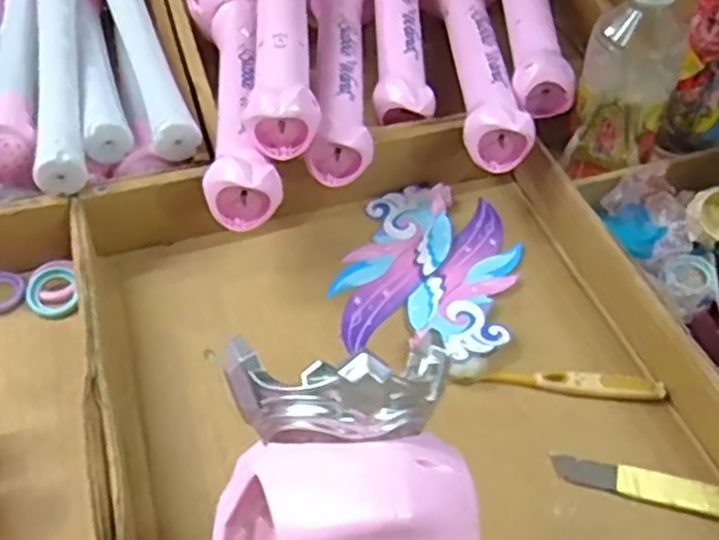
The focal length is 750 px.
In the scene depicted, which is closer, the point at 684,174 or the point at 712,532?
the point at 712,532

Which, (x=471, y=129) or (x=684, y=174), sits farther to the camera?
(x=684, y=174)

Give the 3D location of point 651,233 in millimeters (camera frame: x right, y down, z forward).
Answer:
(215, -27, 555)

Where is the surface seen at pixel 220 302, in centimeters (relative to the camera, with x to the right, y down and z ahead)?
(-9.7, 2.3, 53.0)

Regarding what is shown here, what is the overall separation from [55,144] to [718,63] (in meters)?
0.466

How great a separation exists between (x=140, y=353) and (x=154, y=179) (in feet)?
0.412

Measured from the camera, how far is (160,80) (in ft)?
1.923

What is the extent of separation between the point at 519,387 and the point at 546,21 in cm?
30.1

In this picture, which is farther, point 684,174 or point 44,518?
point 684,174

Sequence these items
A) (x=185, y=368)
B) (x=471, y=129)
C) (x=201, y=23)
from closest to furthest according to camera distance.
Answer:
(x=185, y=368), (x=471, y=129), (x=201, y=23)

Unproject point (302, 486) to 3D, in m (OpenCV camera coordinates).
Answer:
(-0.017, 0.063, 0.219)

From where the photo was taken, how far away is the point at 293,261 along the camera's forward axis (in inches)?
21.84

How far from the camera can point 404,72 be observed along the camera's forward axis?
589 mm

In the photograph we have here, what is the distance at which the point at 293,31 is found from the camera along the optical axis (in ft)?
1.764

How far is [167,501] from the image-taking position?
0.435 m

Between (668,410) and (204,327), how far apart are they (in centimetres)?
30.7

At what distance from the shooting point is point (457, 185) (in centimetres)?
62.4

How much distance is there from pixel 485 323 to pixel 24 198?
332mm

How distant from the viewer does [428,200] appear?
591mm

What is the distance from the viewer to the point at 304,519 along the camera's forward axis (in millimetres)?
211

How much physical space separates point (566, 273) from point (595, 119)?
4.57 inches

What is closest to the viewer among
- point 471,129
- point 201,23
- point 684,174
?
point 471,129

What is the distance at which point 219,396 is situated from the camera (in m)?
0.483
